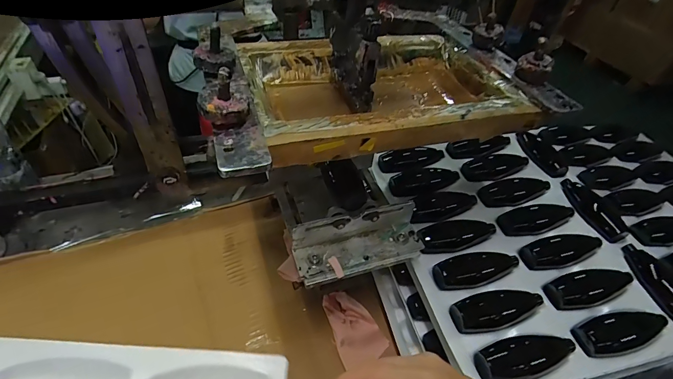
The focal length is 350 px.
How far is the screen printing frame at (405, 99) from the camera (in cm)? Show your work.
Edges: (263, 134), (540, 109)
Physical size ≈ 25.9 cm
Size in the image = √((540 - 263)² + (134 - 109)²) = 278 px
Depth = focal length · physical size / size in the image = 350 · 25.9 / 278 = 32.6 cm
